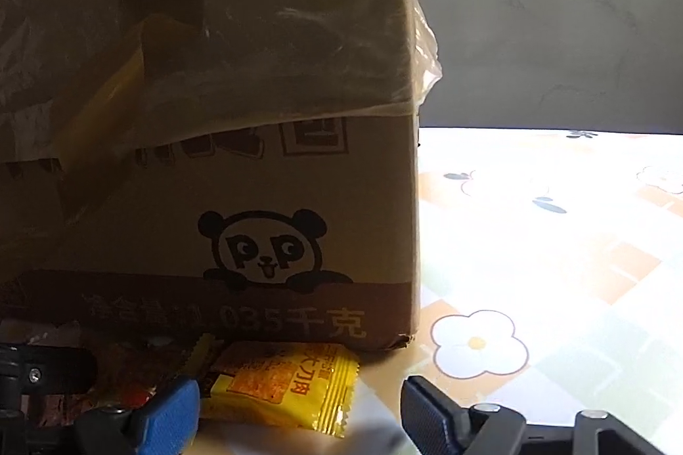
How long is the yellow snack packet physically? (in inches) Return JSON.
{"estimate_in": 2.2}
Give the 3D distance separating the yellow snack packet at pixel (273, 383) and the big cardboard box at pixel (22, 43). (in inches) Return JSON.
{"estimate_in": 6.0}
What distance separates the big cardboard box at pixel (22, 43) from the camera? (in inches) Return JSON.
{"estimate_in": 5.6}
